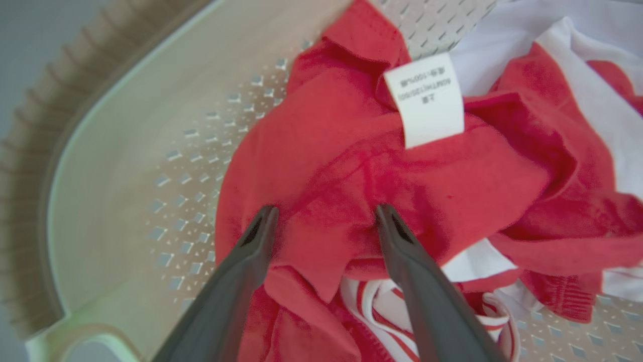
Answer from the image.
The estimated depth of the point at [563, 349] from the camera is 13.2 cm.
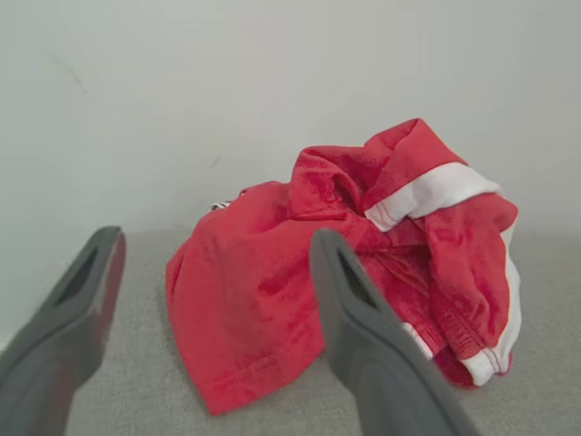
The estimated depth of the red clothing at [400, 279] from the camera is 27.2 cm.
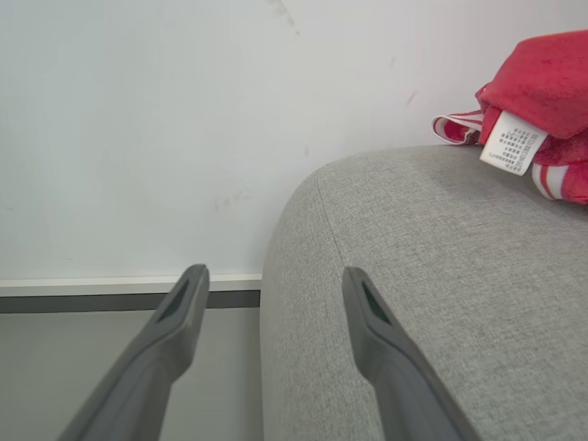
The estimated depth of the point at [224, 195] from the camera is 46.7 cm.
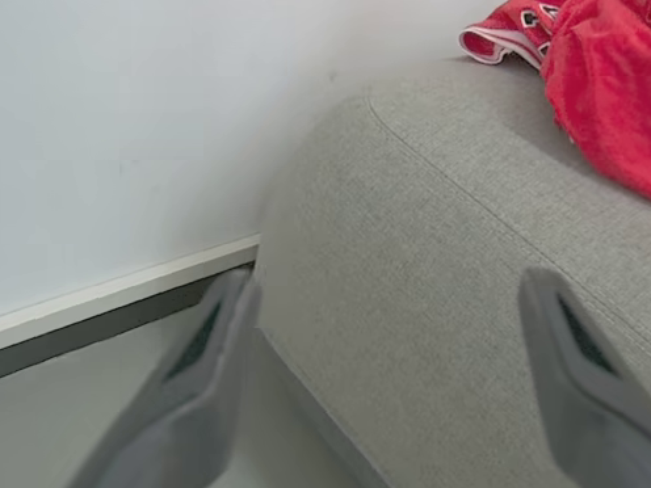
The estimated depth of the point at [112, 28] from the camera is 45.0 cm.
